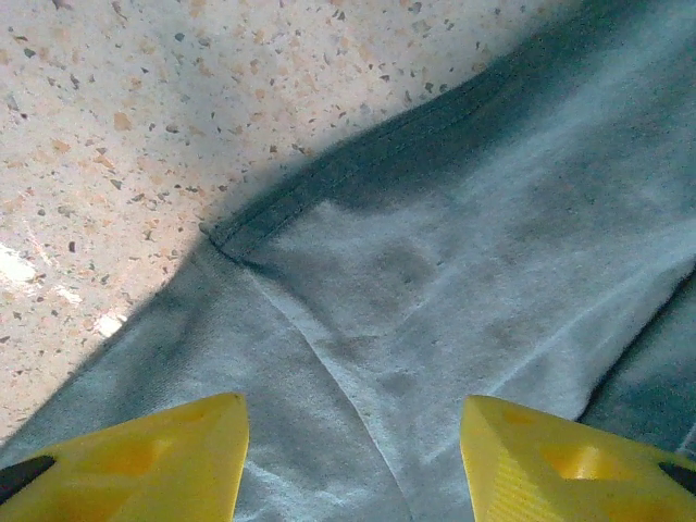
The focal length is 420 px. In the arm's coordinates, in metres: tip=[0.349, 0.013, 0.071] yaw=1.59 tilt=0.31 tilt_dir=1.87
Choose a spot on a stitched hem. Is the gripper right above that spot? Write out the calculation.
Stitched hem: at (359, 163)
Going straight down, the gripper lands at: (302, 297)
Error right in the picture: about 0.020 m
Error up in the picture: about 0.045 m
Picture right, in the arm's axes = (cos(yaw), sin(yaw)) = (cos(1.59), sin(1.59)) = (-0.019, 1.000)
Picture up, in the arm's axes = (-sin(yaw), cos(yaw)) = (-1.000, -0.019)
Move = error right * picture right + error up * picture up = 0.020 * (-0.019, 1.000) + 0.045 * (-1.000, -0.019) = (-0.045, 0.019) m
Target = tip + move = (0.349, 0.013) + (-0.045, 0.019) = (0.304, 0.032) m
Distance to move = sqrt((-0.045)^2 + 0.019^2) = 0.049 m
Lined up (within 0.02 m)? 0.049 >= 0.02, so no
